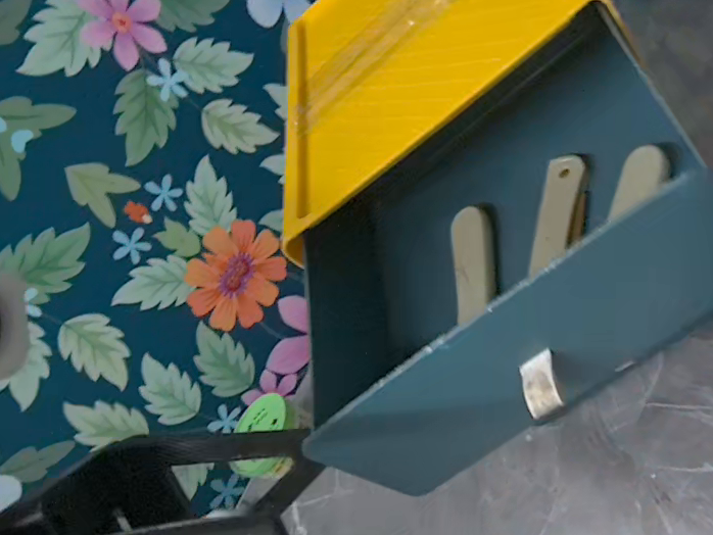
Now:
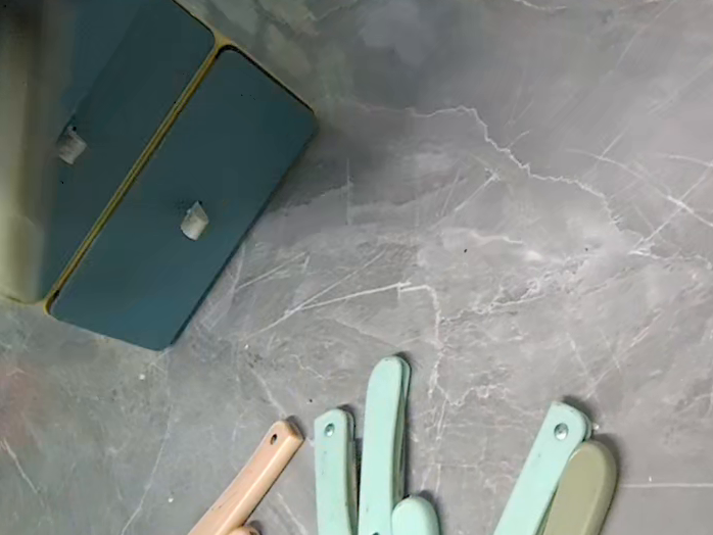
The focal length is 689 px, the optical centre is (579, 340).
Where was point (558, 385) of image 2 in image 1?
out of view
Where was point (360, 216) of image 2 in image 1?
out of view
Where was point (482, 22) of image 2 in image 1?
out of view
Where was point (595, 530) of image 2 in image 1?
out of view
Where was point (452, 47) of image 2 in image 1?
out of view
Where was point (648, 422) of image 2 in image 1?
out of view
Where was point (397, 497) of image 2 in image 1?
out of view
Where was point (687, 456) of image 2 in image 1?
out of view
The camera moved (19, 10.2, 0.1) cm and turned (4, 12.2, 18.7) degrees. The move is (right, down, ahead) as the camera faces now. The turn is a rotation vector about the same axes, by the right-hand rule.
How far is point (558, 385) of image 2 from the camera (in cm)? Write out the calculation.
Match in image 1: out of view, so can't triangulate
Depth by eye: about 30.8 cm
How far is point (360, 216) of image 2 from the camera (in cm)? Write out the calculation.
Match in image 1: out of view, so can't triangulate
Depth by eye: about 41.4 cm
